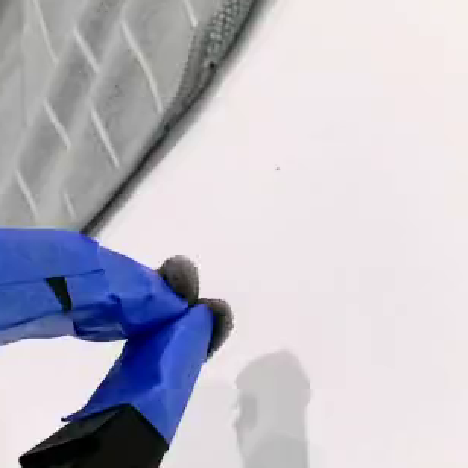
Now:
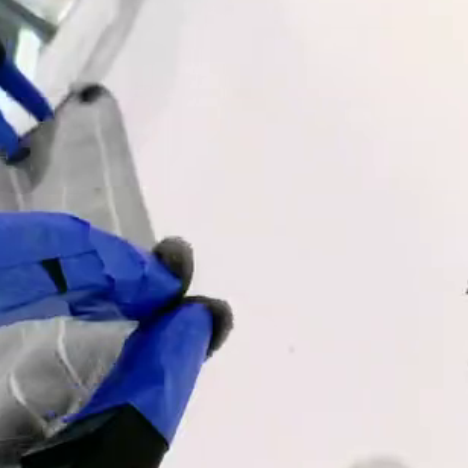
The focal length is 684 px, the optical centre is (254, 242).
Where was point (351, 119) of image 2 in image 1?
out of view
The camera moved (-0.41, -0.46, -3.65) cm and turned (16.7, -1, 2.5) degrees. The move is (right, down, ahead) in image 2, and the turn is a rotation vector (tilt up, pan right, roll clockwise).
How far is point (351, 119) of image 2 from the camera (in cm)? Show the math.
Match in image 1: out of view, so can't triangulate
Estimated depth ≈ 26.7 cm
